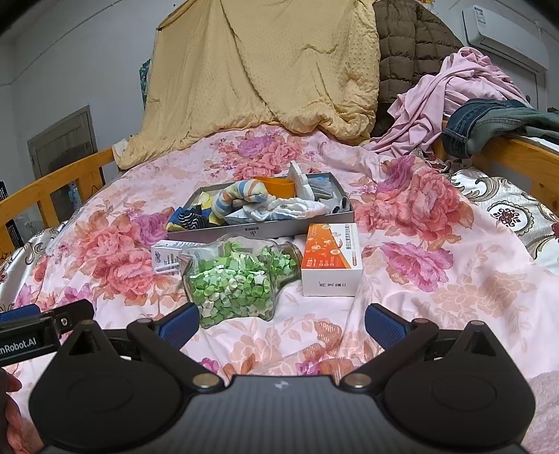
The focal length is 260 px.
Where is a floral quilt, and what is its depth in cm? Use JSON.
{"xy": [437, 297], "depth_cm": 25.7}
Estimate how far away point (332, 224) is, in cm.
40.6
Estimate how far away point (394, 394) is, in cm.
4.7
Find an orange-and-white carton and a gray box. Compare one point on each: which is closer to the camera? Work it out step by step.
Orange-and-white carton: at (332, 264), depth ≈ 31.5 cm
Gray box: at (266, 228), depth ≈ 44.9 cm
Depths: 31.5 < 44.9
Closer to the camera: orange-and-white carton
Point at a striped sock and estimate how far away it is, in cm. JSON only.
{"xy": [241, 195], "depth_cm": 44.2}
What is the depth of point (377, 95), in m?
0.77
